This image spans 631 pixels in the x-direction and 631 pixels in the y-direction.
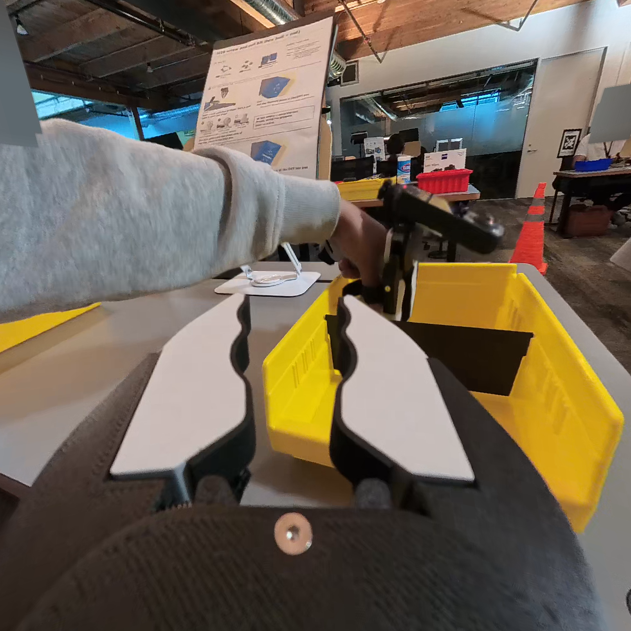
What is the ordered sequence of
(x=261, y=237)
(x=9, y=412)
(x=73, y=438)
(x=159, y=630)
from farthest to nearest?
(x=9, y=412)
(x=261, y=237)
(x=73, y=438)
(x=159, y=630)

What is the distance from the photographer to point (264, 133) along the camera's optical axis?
24.26 inches

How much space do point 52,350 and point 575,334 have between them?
804 millimetres

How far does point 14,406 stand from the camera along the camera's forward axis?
376 mm

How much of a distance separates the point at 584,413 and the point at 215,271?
29.5 centimetres

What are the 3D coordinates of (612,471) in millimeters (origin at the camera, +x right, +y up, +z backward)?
(228, -120, -261)

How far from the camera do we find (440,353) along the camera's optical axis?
1.101 ft

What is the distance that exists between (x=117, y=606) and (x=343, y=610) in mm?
30

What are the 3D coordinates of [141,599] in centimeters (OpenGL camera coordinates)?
(-2.4, -3.9, -4.2)

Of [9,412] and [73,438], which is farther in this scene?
[9,412]

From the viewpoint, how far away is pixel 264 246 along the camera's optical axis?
1.013 ft

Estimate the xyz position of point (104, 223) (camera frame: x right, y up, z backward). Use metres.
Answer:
(-0.160, 0.071, -0.228)

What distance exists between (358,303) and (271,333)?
1.332 ft

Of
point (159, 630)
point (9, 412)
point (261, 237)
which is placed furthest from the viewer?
point (9, 412)

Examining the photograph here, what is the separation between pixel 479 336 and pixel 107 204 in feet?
1.12

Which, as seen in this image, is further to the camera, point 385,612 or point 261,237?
point 261,237

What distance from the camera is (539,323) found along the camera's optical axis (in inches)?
11.41

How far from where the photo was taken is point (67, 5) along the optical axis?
4.11 metres

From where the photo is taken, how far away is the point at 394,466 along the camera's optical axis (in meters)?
0.07

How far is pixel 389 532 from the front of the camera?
0.170ft

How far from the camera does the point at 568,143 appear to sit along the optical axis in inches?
157.07

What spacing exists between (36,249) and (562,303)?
0.68 metres
